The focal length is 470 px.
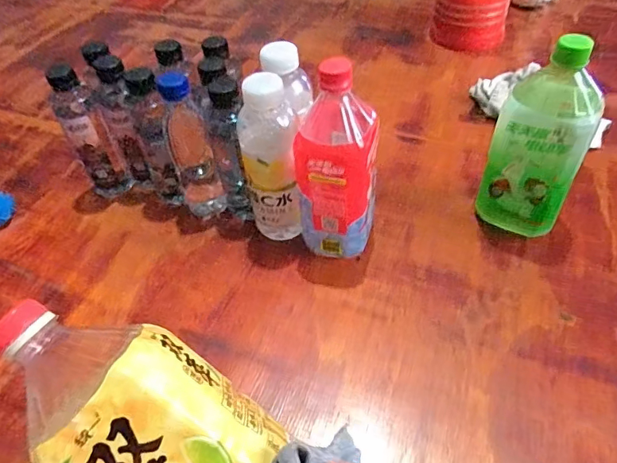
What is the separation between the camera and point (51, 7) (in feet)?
3.856

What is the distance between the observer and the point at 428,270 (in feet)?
1.723

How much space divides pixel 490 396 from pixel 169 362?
30.9 cm

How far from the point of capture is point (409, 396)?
43.3 centimetres

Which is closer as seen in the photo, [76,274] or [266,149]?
[266,149]

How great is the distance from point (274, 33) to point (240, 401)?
2.767ft

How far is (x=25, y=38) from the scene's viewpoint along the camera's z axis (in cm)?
106.7

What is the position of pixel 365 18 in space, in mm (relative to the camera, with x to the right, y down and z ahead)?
(119, -446, 980)

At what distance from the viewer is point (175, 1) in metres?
1.192

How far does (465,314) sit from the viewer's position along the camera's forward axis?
48.4cm

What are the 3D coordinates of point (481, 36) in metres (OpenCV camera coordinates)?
(0.303, -0.342, 0.817)

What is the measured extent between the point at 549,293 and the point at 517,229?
3.33 inches

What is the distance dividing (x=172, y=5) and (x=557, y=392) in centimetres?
119.2

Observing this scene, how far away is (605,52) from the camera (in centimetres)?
80.2

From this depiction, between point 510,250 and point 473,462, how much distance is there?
0.243 meters

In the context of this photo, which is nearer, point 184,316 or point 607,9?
point 184,316

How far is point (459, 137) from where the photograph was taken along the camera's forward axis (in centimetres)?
68.2

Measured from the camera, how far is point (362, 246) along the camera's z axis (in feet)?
1.799

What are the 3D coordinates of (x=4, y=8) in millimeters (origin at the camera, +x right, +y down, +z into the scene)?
(-783, -574, 1201)

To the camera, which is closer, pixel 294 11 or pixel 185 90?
pixel 185 90

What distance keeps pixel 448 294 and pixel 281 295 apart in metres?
0.180

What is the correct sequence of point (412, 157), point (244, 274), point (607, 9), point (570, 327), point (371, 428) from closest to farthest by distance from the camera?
1. point (371, 428)
2. point (570, 327)
3. point (244, 274)
4. point (412, 157)
5. point (607, 9)

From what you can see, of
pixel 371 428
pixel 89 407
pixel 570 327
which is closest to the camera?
pixel 89 407
